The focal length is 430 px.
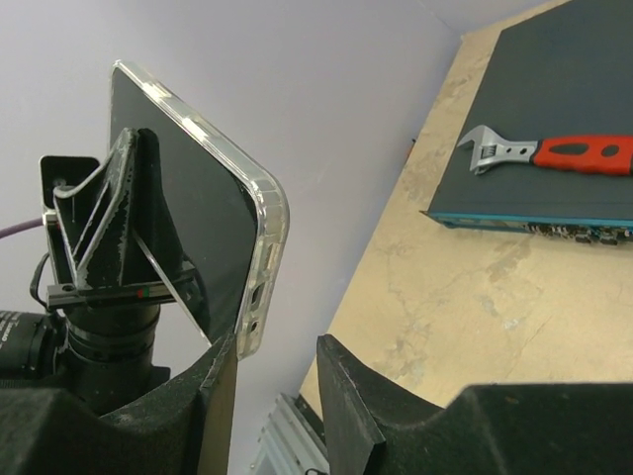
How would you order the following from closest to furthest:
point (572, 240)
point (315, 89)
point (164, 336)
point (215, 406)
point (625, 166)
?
point (215, 406) < point (625, 166) < point (572, 240) < point (164, 336) < point (315, 89)

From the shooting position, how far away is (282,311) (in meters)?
0.751

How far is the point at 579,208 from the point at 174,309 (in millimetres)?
551

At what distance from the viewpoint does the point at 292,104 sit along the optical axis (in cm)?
70.3

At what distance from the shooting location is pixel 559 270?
17.91 inches

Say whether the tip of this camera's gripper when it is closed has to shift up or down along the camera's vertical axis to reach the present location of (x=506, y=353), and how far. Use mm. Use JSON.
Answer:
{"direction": "down", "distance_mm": 94}

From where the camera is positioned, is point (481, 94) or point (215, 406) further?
point (481, 94)

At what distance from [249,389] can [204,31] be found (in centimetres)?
59.7

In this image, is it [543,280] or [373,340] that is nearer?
[543,280]

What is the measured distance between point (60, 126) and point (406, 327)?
555 millimetres

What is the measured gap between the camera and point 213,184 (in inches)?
5.66

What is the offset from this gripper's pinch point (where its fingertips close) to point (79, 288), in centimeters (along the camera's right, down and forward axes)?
(-10.3, -0.3, 5.4)

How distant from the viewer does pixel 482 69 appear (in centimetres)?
70.5

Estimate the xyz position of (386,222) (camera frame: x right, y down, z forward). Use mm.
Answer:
(118, -26, 749)

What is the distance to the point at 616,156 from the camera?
15.45 inches

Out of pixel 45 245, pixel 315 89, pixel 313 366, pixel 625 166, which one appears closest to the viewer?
pixel 625 166

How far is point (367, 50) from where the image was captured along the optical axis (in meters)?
0.743

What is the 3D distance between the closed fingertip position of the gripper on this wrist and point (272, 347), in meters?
0.633

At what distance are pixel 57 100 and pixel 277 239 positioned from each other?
0.585 meters

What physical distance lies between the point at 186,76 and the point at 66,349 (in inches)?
19.06

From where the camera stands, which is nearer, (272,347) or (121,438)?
(121,438)

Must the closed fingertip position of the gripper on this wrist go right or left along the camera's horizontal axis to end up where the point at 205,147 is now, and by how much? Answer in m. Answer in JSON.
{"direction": "left", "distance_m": 0.025}

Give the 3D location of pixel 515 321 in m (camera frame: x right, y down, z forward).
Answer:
(0.212, 0.089, 0.471)

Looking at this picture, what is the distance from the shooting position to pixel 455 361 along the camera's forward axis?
51.3cm

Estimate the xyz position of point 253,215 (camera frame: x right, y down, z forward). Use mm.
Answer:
(-19, -7, 129)

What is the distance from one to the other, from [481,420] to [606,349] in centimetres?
43.2

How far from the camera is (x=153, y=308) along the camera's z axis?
0.856 feet
